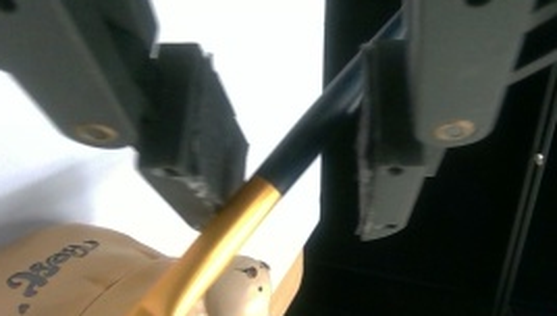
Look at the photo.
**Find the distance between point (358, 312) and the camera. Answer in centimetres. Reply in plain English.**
142.1 cm or so.

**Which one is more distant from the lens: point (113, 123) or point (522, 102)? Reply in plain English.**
I'd go with point (522, 102).

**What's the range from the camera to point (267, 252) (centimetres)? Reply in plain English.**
Depth: 43.6 cm.

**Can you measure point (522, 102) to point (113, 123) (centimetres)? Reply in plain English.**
Roughly 119.1 cm.

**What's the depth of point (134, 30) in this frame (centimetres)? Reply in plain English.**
Point (134, 30) sits about 8.0 cm away.

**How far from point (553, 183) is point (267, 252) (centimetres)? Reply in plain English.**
I'd say 97.4 cm.

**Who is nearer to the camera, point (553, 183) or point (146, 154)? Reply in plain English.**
That would be point (146, 154).

